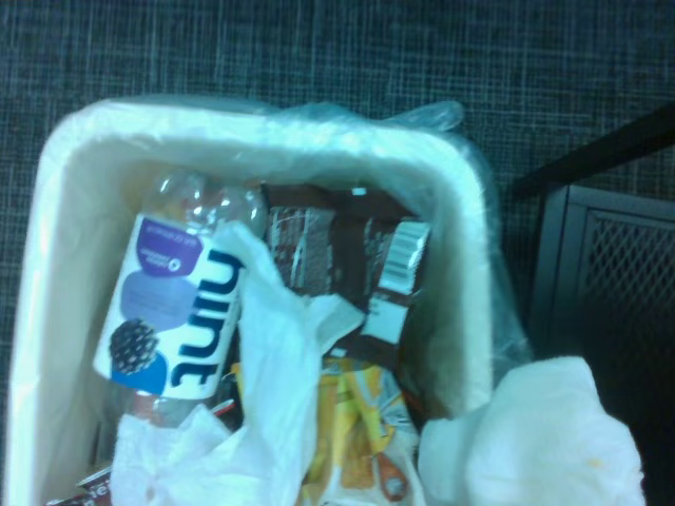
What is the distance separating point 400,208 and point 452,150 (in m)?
0.053

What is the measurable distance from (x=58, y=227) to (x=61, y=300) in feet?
0.147

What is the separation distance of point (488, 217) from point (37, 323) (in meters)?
0.262

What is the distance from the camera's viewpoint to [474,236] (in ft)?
1.147

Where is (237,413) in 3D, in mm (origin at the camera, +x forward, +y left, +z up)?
(397, 68, -98)

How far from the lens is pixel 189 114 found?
1.213ft

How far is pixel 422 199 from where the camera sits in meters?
0.381

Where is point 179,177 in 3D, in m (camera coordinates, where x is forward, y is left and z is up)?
(0.414, 0.109, 0.052)

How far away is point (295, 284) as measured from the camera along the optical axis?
0.405 metres

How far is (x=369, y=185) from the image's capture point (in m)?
0.403

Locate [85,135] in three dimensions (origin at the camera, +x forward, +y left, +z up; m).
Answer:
(0.370, 0.151, 0.070)

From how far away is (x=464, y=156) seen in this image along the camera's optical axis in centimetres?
35.5

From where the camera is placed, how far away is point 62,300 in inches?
15.05

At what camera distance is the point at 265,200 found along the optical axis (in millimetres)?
414

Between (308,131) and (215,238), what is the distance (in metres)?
0.091

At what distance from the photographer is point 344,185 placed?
1.348 feet
